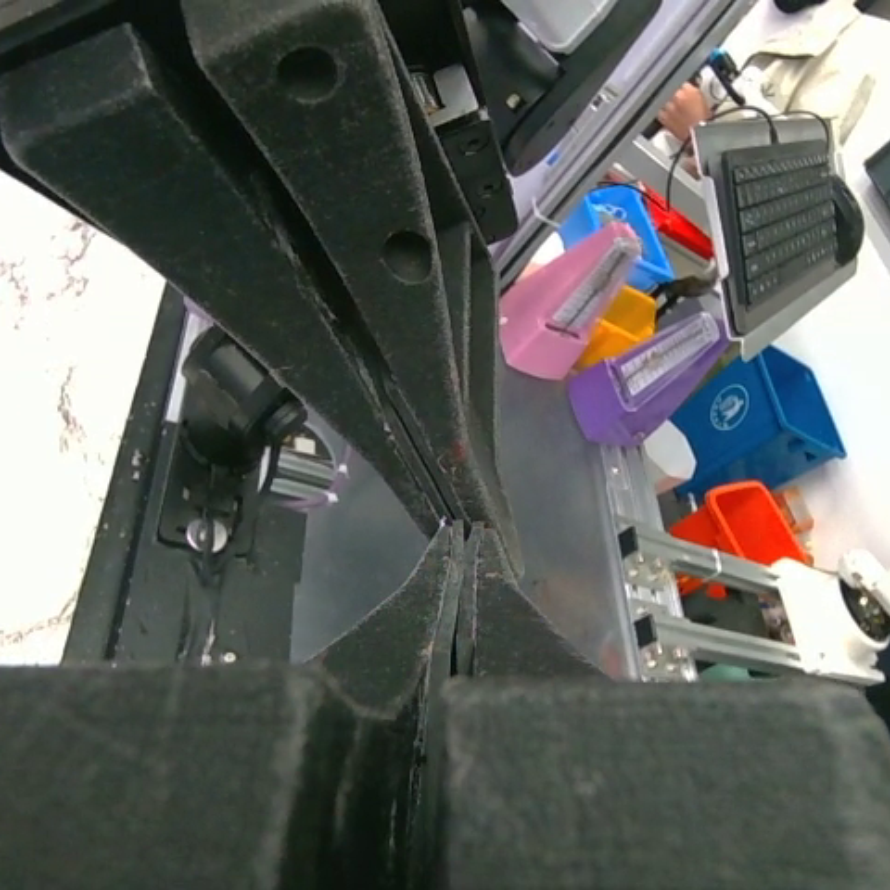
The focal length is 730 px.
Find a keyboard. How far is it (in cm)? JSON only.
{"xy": [777, 212], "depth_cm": 65.2}
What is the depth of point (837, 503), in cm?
237.2
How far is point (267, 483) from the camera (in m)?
0.609
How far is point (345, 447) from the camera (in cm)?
68.8
